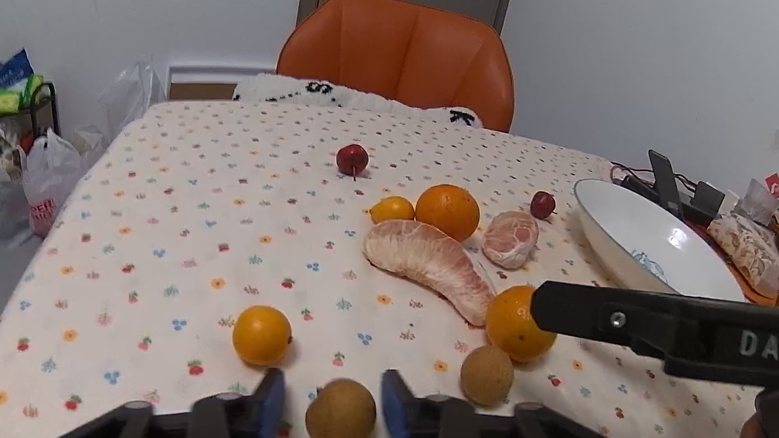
A gripper closing on the large orange seen at (447, 208) needs an opening of about 42 millimetres.
